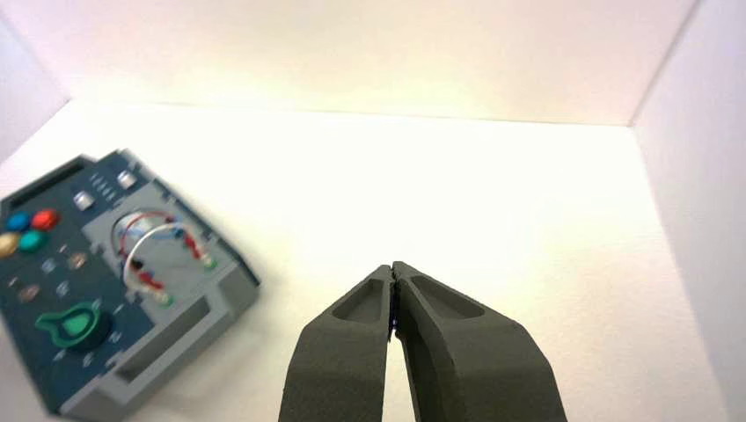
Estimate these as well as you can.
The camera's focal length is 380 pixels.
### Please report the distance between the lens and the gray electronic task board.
41.6 cm

